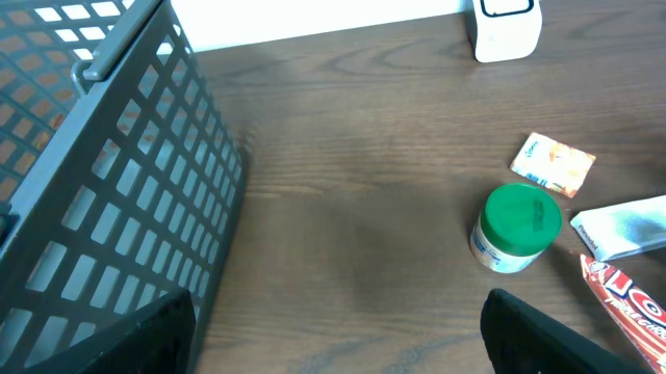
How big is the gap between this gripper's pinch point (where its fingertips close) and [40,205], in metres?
0.159

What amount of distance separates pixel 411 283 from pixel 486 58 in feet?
1.190

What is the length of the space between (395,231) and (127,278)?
0.278m

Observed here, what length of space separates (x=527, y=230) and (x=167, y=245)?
1.038 feet

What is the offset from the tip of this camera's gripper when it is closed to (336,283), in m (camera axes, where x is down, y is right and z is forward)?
(0.077, 0.002, 0.293)

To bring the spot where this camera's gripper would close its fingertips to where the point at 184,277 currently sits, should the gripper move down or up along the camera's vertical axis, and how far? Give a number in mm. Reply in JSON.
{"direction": "down", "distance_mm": 52}

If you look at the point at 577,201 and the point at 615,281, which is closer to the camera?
the point at 615,281

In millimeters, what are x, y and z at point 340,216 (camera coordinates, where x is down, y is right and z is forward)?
(37, 6, 429)

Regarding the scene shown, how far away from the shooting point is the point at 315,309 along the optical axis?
37.7 cm

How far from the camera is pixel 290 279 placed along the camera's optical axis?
39.8cm

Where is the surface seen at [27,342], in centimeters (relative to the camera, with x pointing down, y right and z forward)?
(8.0, -15.8, 17.2)

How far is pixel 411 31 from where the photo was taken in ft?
1.914

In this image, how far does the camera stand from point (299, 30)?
24.55 inches

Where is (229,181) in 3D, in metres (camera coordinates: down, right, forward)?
(-0.007, -0.126, 0.401)

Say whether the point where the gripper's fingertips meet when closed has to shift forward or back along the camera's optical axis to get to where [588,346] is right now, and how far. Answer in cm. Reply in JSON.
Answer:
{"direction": "back", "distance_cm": 3.2}

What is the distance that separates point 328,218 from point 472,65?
0.331m

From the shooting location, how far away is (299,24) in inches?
24.16

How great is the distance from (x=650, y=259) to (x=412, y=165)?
267 mm

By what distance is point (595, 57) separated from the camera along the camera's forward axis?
1.605 feet

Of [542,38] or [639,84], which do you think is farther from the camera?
[542,38]

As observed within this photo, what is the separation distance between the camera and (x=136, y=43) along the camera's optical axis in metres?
0.218

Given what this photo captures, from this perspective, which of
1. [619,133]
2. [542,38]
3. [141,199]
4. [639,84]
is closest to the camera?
[141,199]

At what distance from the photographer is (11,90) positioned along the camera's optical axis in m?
0.383

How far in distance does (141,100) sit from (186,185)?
3.59 inches

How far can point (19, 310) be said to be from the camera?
16.7 centimetres

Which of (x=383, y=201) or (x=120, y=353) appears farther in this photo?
(x=383, y=201)

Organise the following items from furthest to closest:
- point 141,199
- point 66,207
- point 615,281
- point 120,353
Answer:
point 615,281, point 141,199, point 66,207, point 120,353
